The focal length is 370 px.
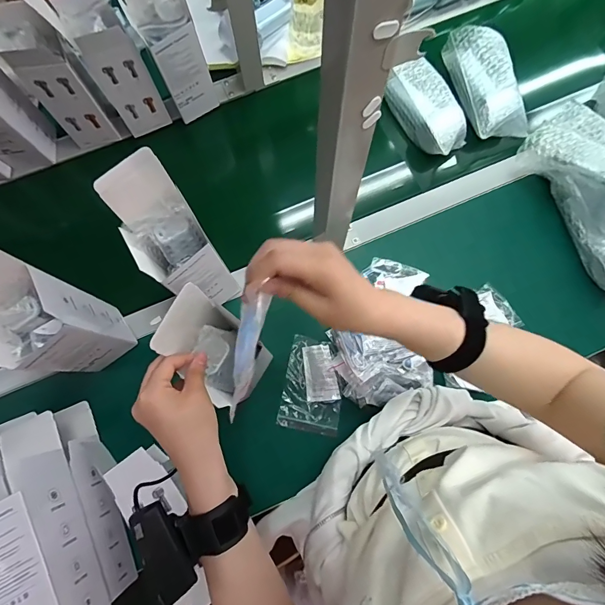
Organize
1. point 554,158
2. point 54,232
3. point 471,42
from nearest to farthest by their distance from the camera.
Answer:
1. point 554,158
2. point 471,42
3. point 54,232

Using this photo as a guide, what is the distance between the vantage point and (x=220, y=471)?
327mm

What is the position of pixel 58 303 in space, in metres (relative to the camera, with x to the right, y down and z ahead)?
(-0.272, 0.001, 0.417)

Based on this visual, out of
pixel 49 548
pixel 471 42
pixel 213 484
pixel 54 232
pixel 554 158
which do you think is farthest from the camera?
pixel 54 232

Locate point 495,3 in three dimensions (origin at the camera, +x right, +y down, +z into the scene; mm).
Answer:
(378, -585, 732)

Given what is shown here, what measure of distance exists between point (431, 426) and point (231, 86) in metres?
0.647

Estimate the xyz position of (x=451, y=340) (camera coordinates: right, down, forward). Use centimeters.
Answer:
(12.4, 3.1, 31.2)

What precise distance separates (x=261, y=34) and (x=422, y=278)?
0.506 meters

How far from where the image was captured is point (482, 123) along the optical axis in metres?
0.605

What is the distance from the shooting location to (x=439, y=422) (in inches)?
17.65

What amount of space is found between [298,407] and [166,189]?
339 millimetres

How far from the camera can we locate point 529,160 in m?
0.584

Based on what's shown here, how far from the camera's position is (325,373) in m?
0.538

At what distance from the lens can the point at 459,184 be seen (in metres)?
0.691

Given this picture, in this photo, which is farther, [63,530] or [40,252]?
[40,252]

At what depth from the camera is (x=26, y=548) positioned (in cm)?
37.9

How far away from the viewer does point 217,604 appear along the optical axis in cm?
31.2

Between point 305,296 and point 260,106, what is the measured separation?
1.888 feet

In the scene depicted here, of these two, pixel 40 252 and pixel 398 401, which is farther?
pixel 40 252

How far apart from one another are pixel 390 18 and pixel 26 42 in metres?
0.517

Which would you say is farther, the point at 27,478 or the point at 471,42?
the point at 471,42

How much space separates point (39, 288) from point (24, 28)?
36.6 cm

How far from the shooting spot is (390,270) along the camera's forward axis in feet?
1.905
